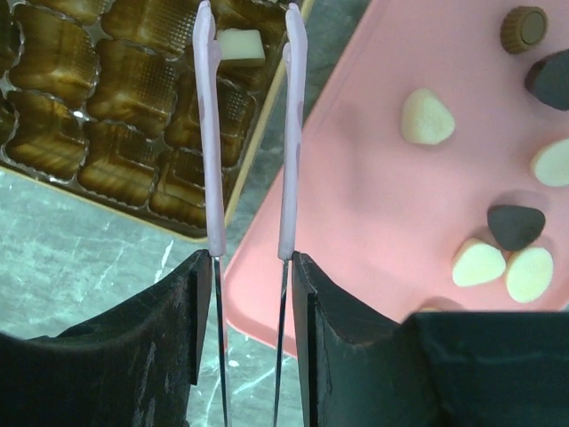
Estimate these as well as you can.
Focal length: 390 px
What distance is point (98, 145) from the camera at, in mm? Around 229mm
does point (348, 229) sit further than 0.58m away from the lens Nope
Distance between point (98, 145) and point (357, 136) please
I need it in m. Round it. Around 0.16m
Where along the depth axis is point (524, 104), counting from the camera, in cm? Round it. Around 24cm
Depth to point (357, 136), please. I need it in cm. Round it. Around 25cm
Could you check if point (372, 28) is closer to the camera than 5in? Nope
